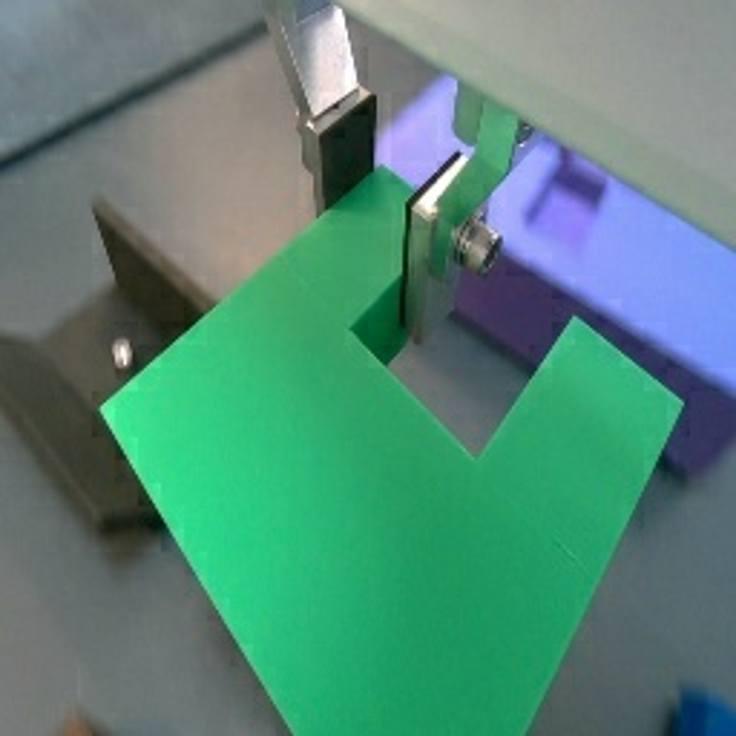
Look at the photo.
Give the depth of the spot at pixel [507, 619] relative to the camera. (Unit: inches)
3.6 in
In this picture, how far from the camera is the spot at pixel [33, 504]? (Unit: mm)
212 mm
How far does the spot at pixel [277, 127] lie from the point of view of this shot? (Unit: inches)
15.2 in
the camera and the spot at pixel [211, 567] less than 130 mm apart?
Yes
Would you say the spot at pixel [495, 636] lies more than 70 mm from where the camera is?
Yes
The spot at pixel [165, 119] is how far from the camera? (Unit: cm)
38.0 cm
